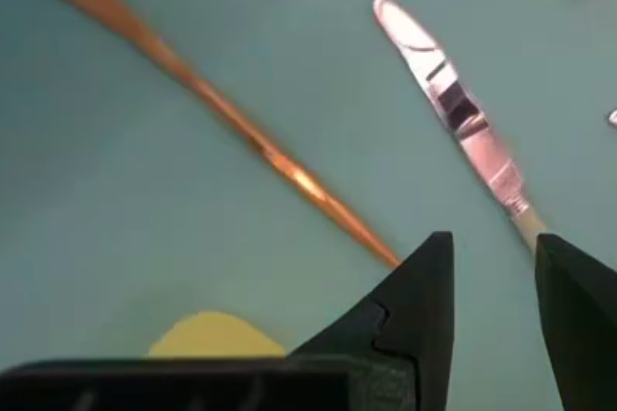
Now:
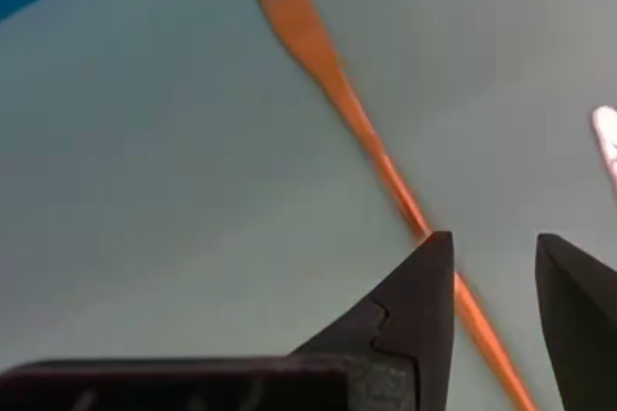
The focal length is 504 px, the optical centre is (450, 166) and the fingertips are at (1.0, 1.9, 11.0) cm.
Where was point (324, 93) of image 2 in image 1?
[126, 41]
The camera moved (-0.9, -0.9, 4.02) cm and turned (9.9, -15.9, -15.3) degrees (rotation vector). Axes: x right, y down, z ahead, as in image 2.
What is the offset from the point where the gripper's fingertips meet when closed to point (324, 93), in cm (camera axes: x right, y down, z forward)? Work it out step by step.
In image 1: (126, 41)
Lens distortion: small
With the camera's turn undone = (126, 41) rotated by (-9.9, 15.9, 15.3) degrees = (330, 87)
Disparity in x = 330 − 324 = 6 px, too small to triangulate
Depth ≈ 16.4 cm
Right of the camera = (x − centre x) × depth / focal length = (324 − 450) × 16.4 / 504 = -4.1 cm
Down from the camera = (y − centre y) × depth / focal length = (93 − 166) × 16.4 / 504 = -2.4 cm
Offset = (right, down, depth) − fingertips = (-4.1, -2.4, 16.4) − (1.0, 1.9, 11.0) = (-5.1, -4.3, 5.4) cm
Between the fingers? no
